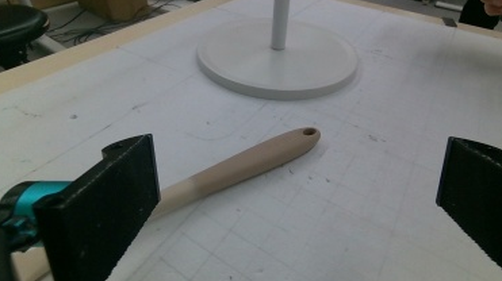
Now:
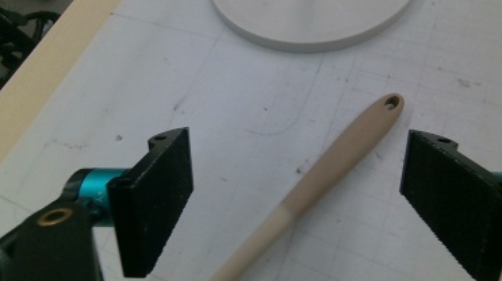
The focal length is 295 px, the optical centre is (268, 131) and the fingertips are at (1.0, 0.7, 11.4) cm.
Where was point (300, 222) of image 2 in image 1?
[202, 203]
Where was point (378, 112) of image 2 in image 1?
[295, 135]
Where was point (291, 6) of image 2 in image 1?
[254, 66]
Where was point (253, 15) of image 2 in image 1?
[224, 65]
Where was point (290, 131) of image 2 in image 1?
[222, 140]
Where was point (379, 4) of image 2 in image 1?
[319, 78]
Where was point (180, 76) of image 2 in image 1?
[149, 90]
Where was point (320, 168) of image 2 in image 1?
[234, 160]
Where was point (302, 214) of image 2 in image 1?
[207, 196]
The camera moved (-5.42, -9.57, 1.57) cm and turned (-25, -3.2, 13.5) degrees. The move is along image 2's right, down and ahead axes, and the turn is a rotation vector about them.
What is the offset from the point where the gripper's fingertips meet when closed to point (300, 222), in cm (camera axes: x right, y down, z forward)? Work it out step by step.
In image 1: (202, 203)
Lens distortion: small
Without the rotation = (202, 203) rotated by (25, 3.2, -13.5) degrees = (223, 84)
Shift in y = 84 - 222 = -138 px
Pixels from centre = 84 - 131 = -47 px
Depth = (focal length · move down - pixels from centre · move ahead) / shift = (295 · (-9.57) - (-47) · 1.57) / (-138) = (-2823.15 - (-73.79)) / (-138) = -2749.36 / (-138) = 19.9 cm
Right of the camera = (x - centre x) · depth / focal length = (300 - 268) · 19.9 / 295 = 2.2 cm
Down from the camera = (y - centre y) · depth / focal length = (222 - 131) · 19.9 / 295 = 6.1 cm
Offset = (right, down, depth) - fingertips = (2.2, 6.1, 19.9) - (1.0, 0.7, 11.4) = (1.2, 5.4, 8.5) cm
Between the fingers? no
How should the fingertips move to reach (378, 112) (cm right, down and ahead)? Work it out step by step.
In image 1: (295, 135)
Lens distortion: small
Without the rotation = (295, 135) rotated by (25, 3.2, -13.5) degrees = (299, -11)
Shift in y = -11 - 112 = -123 px
Pixels from centre = -11 - 131 = -142 px
Depth = (focal length · move down - pixels from centre · move ahead) / shift = (295 · (-9.57) - (-142) · 1.57) / (-123) = (-2823.15 - (-222.94)) / (-123) = -2600.21 / (-123) = 21.1 cm
Right of the camera = (x - centre x) · depth / focal length = (378 - 268) · 21.1 / 295 = 7.9 cm
Down from the camera = (y - centre y) · depth / focal length = (112 - 131) · 21.1 / 295 = -1.4 cm
Offset = (right, down, depth) - fingertips = (7.9, -1.4, 21.1) - (1.0, 0.7, 11.4) = (6.9, -2.1, 9.7) cm
Between the fingers? no
